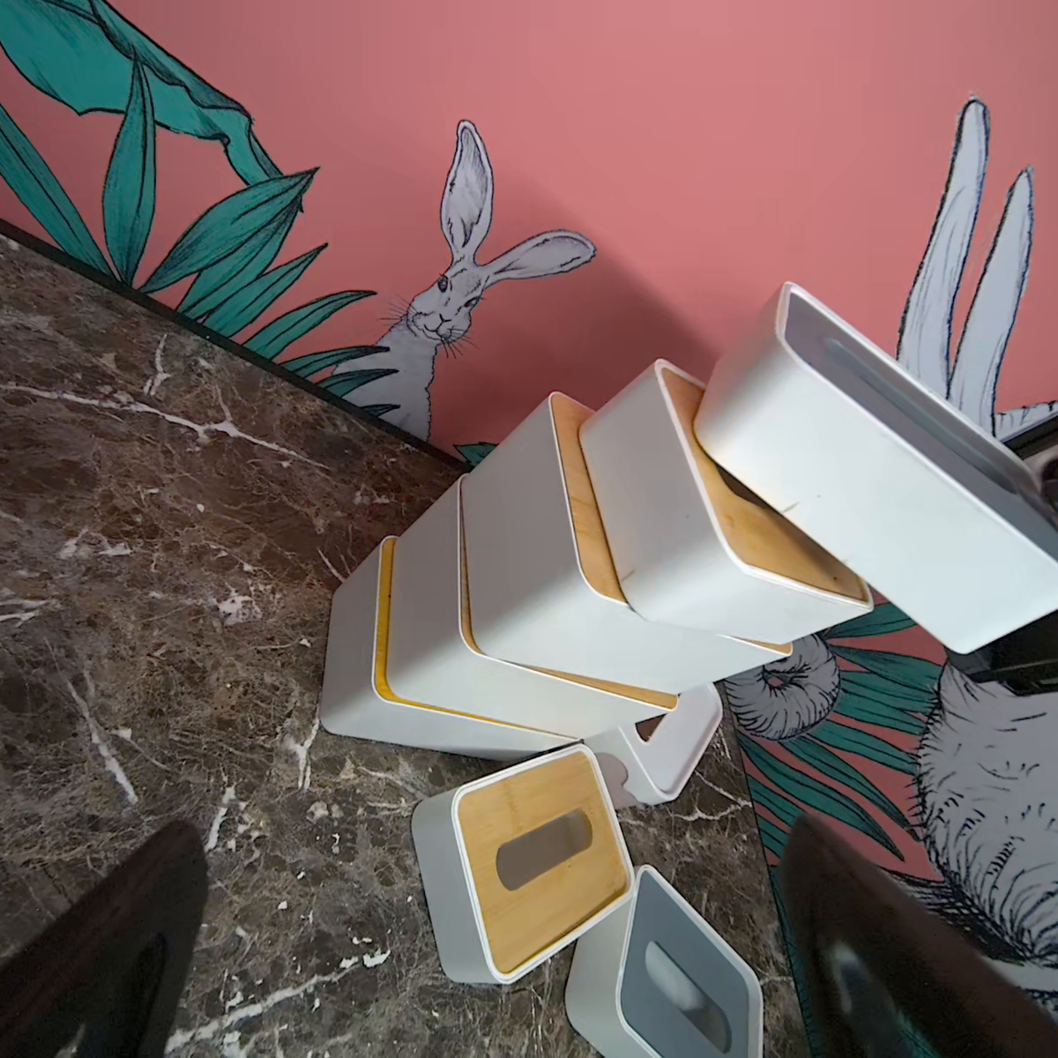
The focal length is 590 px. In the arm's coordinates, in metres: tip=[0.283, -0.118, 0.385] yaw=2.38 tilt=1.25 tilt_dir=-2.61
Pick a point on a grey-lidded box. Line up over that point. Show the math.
Grey-lidded box: pixel (883, 486)
Where the gripper would land: (52, 977)
Gap right in the image ≈ 0.198 m
Gap up in the image ≈ 0.156 m
Image right, in the arm's axes = (cos(yaw), sin(yaw)) = (cos(2.38), sin(2.38)) = (-0.724, 0.690)
Image up, in the arm's axes = (-sin(yaw), cos(yaw)) = (-0.690, -0.724)
Move = gap right * image right + gap up * image up = 0.198 * (-0.724, 0.690) + 0.156 * (-0.690, -0.724) = (-0.251, 0.024) m
Goal = tip + move = (0.283, -0.118) + (-0.251, 0.024) = (0.032, -0.094) m
Length of the move = sqrt((-0.251)^2 + 0.024^2) = 0.252 m
Lined up to begin with (within 0.02 m)? 0.252 >= 0.02, so no
